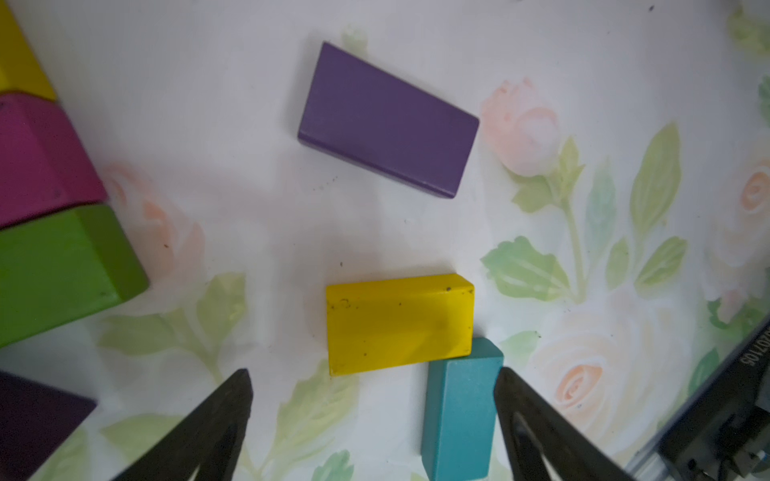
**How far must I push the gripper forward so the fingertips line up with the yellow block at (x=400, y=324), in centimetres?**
1.9cm

